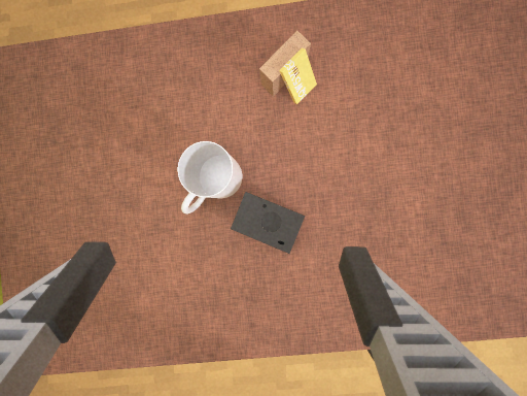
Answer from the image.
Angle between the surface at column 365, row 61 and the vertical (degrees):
90
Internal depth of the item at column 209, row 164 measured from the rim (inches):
4
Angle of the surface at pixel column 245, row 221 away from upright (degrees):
90
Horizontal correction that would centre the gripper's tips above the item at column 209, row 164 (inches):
4
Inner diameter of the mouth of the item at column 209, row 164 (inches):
3
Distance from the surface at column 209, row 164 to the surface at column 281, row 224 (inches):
7
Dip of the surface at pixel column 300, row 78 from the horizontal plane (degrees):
58
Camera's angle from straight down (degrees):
3
